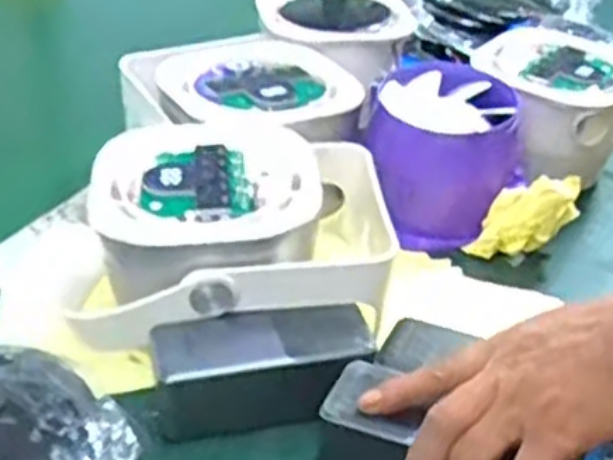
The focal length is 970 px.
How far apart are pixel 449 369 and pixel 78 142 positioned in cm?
82.6

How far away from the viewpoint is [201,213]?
602mm

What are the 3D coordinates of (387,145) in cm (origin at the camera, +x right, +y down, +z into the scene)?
(6.3, -6.5, 74.7)

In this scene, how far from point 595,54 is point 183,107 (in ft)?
1.24

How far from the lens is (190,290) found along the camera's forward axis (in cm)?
58.5

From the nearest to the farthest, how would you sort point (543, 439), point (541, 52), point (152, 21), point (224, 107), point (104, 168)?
point (543, 439) → point (104, 168) → point (224, 107) → point (541, 52) → point (152, 21)

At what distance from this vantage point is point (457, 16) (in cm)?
113.7

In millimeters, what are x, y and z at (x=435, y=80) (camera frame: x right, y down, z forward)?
(105, -121, 789)

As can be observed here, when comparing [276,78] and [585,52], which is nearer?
[276,78]

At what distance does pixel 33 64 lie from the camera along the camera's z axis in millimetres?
1235

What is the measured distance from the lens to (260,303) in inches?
23.60

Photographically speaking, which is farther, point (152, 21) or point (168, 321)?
point (152, 21)

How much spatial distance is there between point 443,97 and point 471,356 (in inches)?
12.36

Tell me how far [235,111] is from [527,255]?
0.26m

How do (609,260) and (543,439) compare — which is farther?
(609,260)

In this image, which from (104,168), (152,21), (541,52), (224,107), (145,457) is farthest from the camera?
(152,21)

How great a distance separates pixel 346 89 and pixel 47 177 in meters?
0.60

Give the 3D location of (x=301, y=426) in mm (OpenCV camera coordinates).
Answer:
(-3, 116, 569)

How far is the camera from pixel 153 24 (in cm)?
118.5

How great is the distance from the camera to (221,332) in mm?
589

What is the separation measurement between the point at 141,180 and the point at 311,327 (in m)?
0.15

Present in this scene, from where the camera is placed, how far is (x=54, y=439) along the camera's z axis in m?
0.55

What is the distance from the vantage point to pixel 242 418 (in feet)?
1.87
